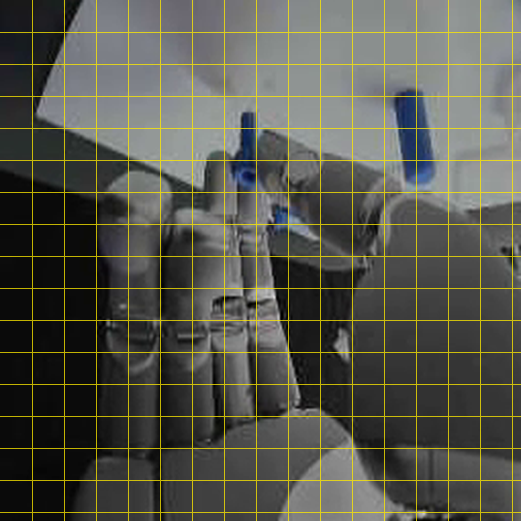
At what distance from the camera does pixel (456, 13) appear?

78 millimeters

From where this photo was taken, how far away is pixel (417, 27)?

89 millimeters

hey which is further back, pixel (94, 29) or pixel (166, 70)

pixel (166, 70)

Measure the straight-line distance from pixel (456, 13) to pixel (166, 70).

135 millimeters

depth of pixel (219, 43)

108 millimeters

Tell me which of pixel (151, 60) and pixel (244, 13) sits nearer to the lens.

pixel (244, 13)

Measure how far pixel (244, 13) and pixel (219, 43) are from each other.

18 millimeters

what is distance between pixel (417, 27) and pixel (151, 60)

121 millimeters

